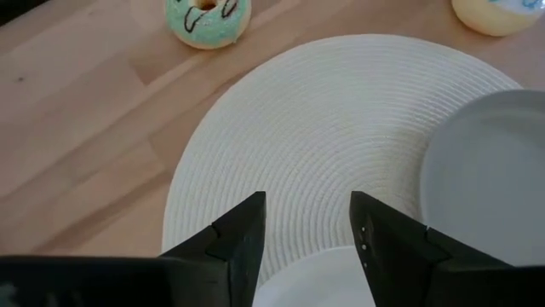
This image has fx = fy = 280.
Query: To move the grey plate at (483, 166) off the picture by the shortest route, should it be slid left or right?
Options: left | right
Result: right
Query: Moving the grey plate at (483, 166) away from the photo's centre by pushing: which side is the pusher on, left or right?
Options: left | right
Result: left
